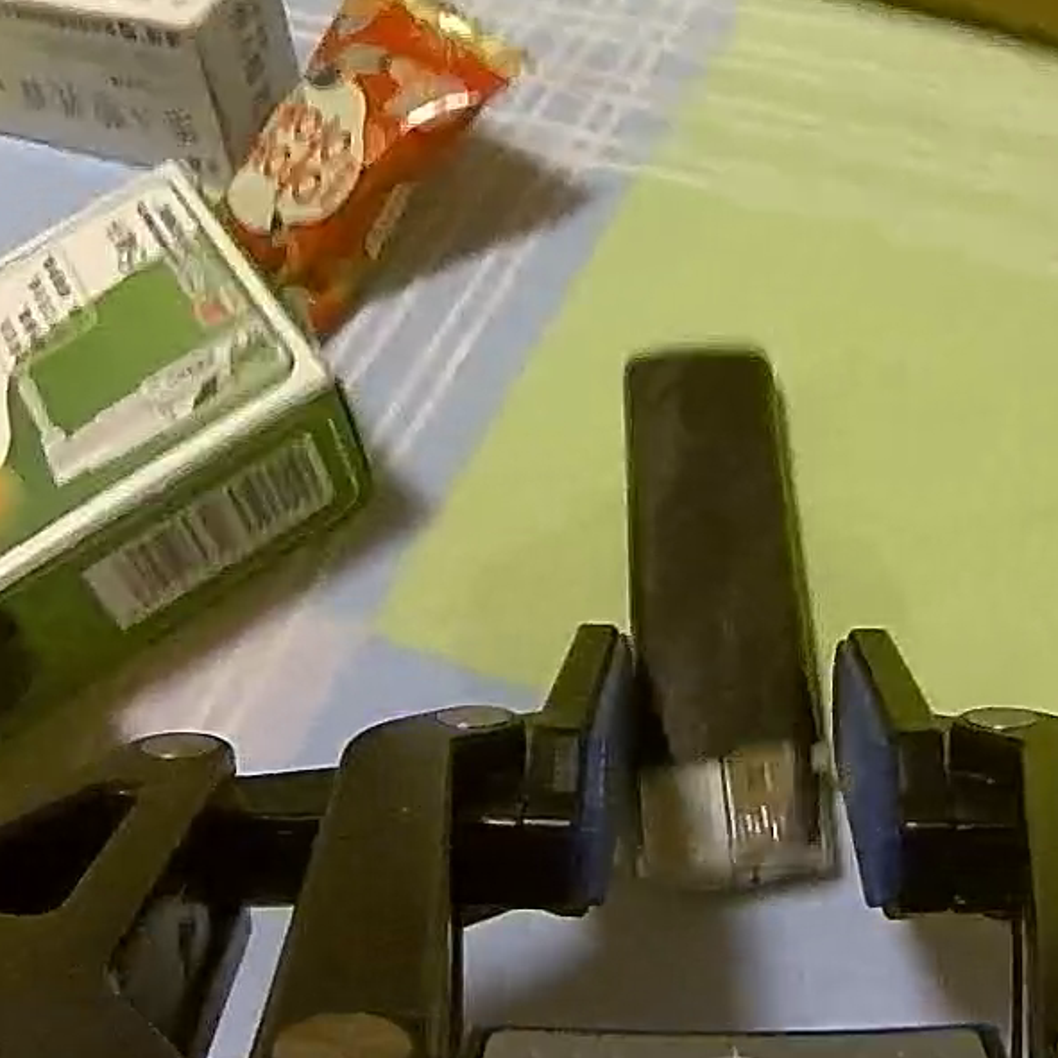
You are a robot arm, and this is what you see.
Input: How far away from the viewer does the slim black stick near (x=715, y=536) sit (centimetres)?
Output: It's 17.7cm away.
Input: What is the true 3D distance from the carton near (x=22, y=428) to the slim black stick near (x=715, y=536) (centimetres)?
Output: Around 9.7cm.
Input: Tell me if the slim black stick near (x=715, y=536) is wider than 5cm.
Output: No.
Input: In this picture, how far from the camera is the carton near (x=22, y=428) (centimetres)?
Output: It's roughly 16.6cm from the lens.
